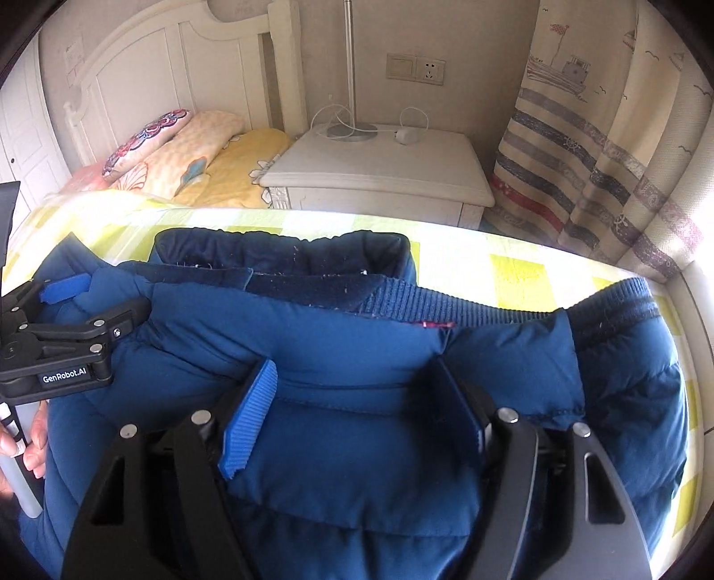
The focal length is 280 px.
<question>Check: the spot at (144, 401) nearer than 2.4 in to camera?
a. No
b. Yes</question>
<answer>a</answer>
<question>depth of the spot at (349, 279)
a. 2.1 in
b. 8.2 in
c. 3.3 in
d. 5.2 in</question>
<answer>d</answer>
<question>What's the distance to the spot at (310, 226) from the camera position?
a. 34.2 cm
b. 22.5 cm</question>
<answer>b</answer>
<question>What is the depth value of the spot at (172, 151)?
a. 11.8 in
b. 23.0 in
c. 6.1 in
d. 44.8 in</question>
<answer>b</answer>
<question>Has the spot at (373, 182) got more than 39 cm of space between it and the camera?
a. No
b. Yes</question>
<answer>b</answer>
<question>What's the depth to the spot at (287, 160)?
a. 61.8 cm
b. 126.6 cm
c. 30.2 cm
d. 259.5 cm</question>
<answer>a</answer>
